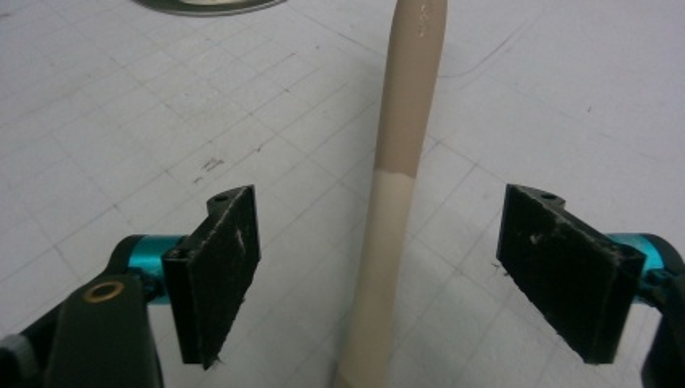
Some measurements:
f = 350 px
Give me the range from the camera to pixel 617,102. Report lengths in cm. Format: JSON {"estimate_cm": 18.1}
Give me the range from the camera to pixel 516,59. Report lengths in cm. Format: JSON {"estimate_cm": 19.9}
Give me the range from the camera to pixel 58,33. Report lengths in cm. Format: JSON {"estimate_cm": 20.5}
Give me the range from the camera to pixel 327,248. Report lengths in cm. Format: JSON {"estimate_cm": 13.3}
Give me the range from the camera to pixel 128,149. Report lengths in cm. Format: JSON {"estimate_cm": 15.7}
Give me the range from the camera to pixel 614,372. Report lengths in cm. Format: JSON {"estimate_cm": 11.1}
